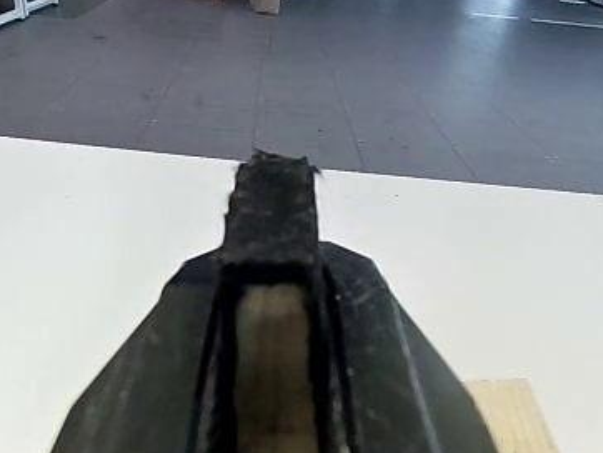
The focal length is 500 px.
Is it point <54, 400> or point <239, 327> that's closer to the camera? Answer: I'd say point <239, 327>.
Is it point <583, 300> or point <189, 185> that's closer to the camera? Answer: I'd say point <583, 300>.
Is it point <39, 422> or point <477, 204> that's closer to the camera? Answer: I'd say point <39, 422>.
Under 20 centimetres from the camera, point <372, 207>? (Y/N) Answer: N
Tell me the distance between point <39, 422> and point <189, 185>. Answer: Approximately 19.8 centimetres.
